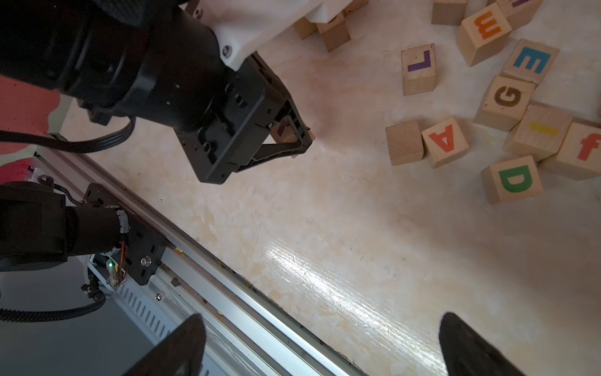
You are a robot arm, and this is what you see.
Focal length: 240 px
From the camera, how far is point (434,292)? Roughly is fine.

around 21 cm

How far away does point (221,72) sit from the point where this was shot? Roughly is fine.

around 13 cm

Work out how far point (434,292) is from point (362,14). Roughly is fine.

around 29 cm

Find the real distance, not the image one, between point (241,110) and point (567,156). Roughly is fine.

around 23 cm

